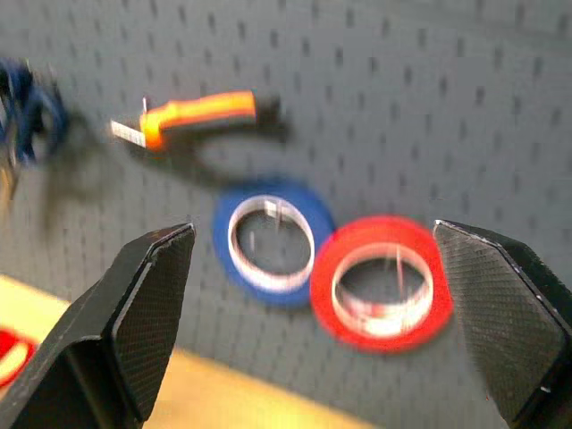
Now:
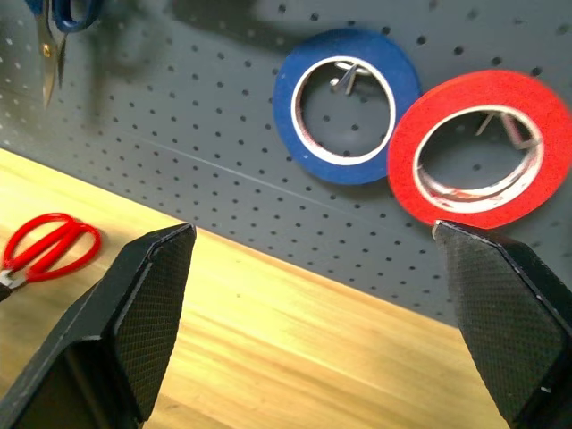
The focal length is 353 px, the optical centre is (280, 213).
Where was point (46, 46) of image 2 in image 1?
[3, 170]
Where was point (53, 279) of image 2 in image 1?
out of view
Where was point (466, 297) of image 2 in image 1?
on the gripper
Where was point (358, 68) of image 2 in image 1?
[282, 206]
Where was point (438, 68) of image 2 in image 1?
[346, 211]
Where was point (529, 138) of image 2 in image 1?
[422, 267]
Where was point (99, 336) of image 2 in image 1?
on the gripper
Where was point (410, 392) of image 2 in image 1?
out of view
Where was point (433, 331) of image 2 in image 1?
out of view
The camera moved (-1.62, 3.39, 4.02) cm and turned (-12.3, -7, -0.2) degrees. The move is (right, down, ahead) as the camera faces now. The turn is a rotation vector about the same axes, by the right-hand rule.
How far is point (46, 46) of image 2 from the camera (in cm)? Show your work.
Same point in image 1: (3, 170)
Lens distortion: small
Corrected for the turn = (3, 170) rotated by (12.3, 7, 0.2) degrees = (56, 96)
Shift in y = 96 - 46 = 50 px
Pixels from centre = 96 - 213 = -117 px
Depth = (focal length * move down - pixels from centre * move ahead) / shift = (353 * 3.39 - (-117) * 4.02) / 50 = (1196.67 - (-470.34)) / 50 = 1667.01 / 50 = 33.3 cm
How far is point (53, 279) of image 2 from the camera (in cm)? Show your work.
Same point in image 1: out of view, so can't triangulate
Depth by eye ~ 35.3 cm
